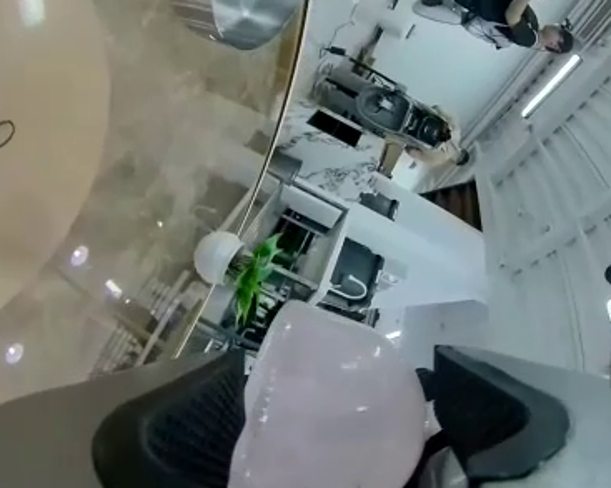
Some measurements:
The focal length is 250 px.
(1) Give an estimate of the distance between the spot at pixel <485, 252> and the spot at pixel <430, 175>. [feet] Round it. Say it as you would aloud.
Solution: Eleven feet.
(2) How far is the spot at pixel <432, 212> from me, looking through this camera, in feet? Round it. Say it as you would aloud.
Solution: Nine feet.
(3) From this vantage point, how far off is the spot at pixel <565, 357>, in feet? Round it. Say it as you would aloud.
Solution: Five feet.
(4) Range to the spot at pixel <545, 333>, in feet? Round it. Say it as you would aloud.
Solution: Six feet.
(5) Please tell me the depth of the spot at pixel <290, 202> as seen from the camera. [feet] Round it. Say it as you would aloud.
Solution: Seven feet.
(6) How much distance separates the camera from the spot at pixel <430, 175>, in feet? Round it. Say it as you would aloud.
Solution: Eighteen feet.
(7) Which has the lower depth value, the spot at pixel <485, 252> or the spot at pixel <410, 39>?
Solution: The spot at pixel <485, 252>.
